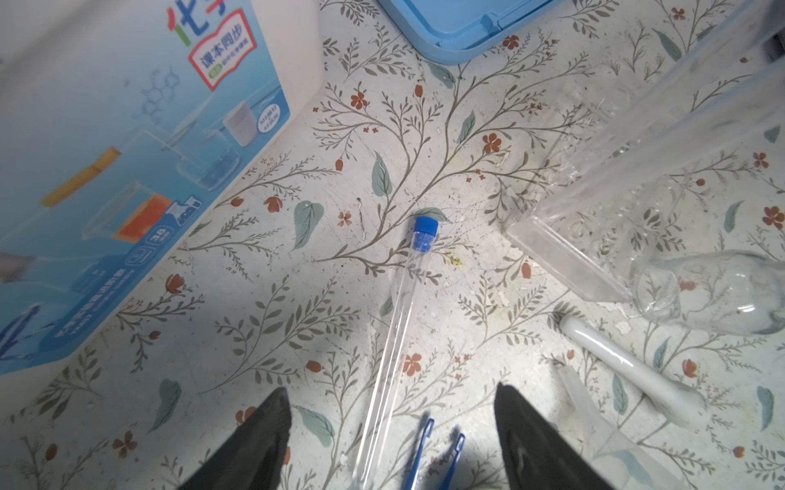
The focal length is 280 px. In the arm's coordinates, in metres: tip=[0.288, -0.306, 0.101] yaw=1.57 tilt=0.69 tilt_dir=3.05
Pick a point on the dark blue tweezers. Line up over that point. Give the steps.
Dark blue tweezers: pixel (418, 455)
Spot straight below the gripper: (380, 360)
Error right in the image ≈ 0.024 m
Error up in the image ≈ -0.051 m
Image right, in the arm's axes = (cos(yaw), sin(yaw)) = (cos(1.57), sin(1.57)) = (0.001, 1.000)
Image up, in the arm's axes = (-sin(yaw), cos(yaw)) = (-1.000, 0.001)
Move = error right × image right + error up × image up = 0.024 × (0.001, 1.000) + (-0.051) × (-1.000, 0.001) = (0.051, 0.024) m
New position = tip + move = (0.288, -0.306) + (0.051, 0.024) = (0.339, -0.282) m
Length of the move = √(0.051² + 0.024²) = 0.056 m
Lined up already (within 0.02 m)? 0.056 ≥ 0.02, so no
